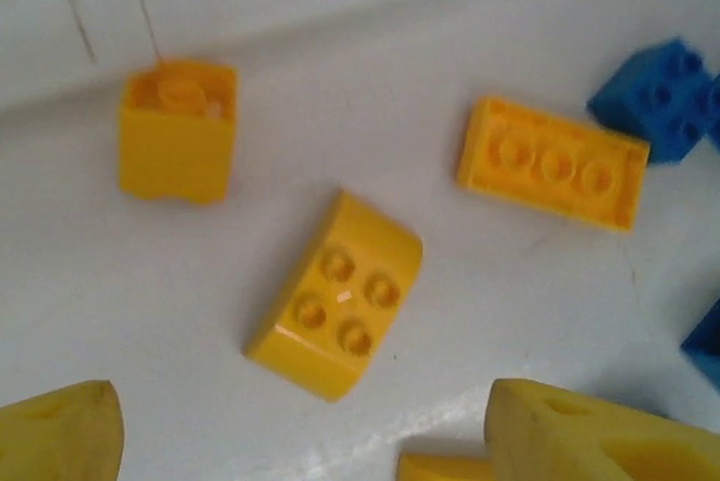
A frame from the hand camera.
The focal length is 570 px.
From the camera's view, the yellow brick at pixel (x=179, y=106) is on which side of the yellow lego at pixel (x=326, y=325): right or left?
left

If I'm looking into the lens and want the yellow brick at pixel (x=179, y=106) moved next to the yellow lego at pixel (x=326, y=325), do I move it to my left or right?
left

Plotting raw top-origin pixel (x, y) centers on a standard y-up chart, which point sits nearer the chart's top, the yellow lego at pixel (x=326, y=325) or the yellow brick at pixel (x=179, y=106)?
the yellow lego

